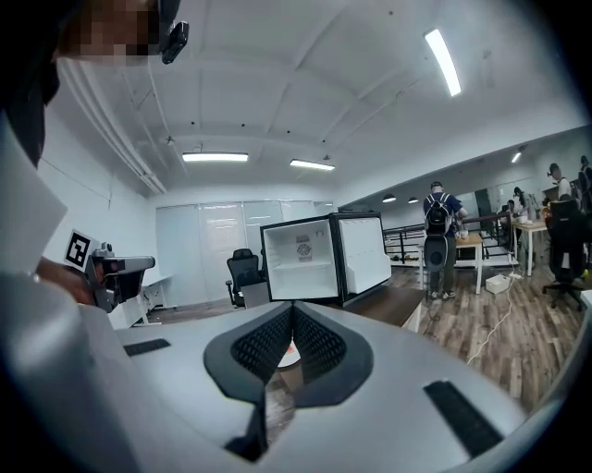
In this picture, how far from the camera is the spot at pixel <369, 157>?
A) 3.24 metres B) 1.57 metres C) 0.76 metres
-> A
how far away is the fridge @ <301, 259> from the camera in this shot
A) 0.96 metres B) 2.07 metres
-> A
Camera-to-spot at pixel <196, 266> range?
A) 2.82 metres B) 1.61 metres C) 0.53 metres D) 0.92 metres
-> A
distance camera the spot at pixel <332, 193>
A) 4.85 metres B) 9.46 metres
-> A
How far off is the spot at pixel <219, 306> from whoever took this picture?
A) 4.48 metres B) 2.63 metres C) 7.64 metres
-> B
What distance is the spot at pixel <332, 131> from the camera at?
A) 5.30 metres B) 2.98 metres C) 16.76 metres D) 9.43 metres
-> B
